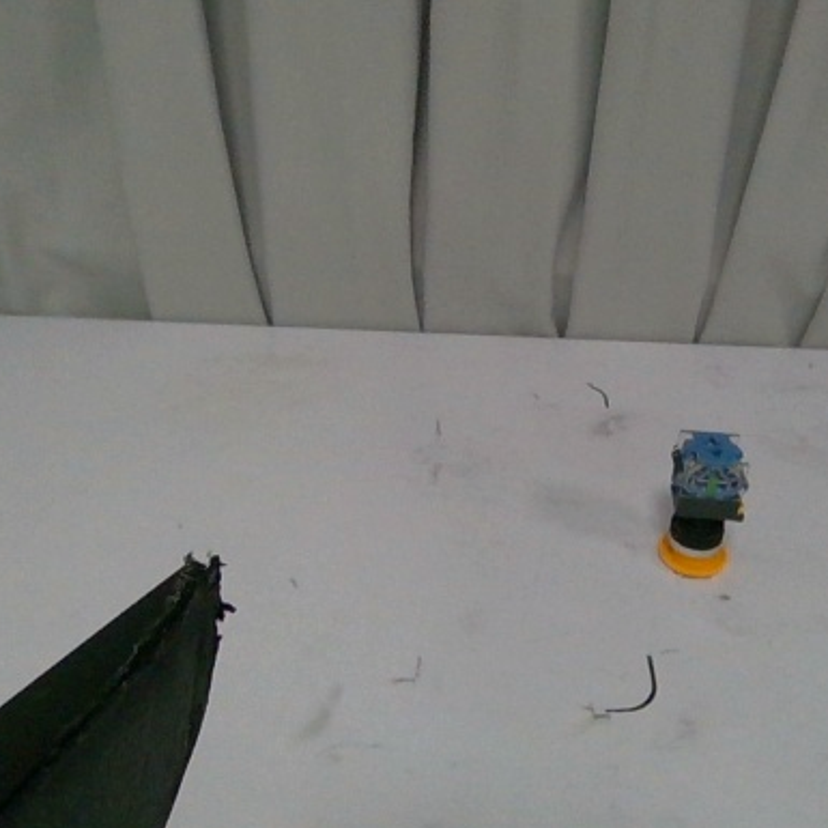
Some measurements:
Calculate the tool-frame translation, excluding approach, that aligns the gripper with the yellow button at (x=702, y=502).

Right: 0.107 m, down: 0.206 m.

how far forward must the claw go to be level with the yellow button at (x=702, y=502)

0.282 m.

